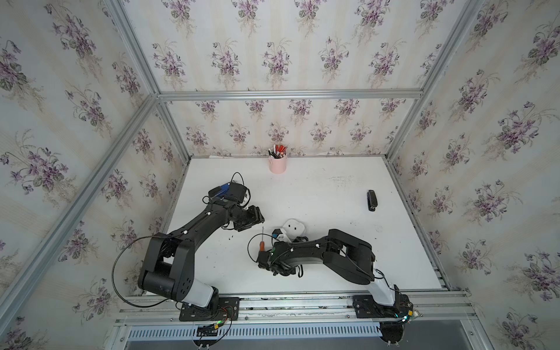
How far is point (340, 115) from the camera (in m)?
1.090
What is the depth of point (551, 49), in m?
0.544
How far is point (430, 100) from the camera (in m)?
0.956
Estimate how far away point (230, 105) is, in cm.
103.3
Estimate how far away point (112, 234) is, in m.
0.731
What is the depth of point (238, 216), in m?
0.738
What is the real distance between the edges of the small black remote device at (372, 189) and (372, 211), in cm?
11.0
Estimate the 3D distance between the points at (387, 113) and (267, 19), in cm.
70.8
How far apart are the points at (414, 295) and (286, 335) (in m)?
0.483
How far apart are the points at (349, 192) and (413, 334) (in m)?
0.591
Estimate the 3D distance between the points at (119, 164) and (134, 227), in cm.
27.0
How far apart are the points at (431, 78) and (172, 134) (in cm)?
123.7
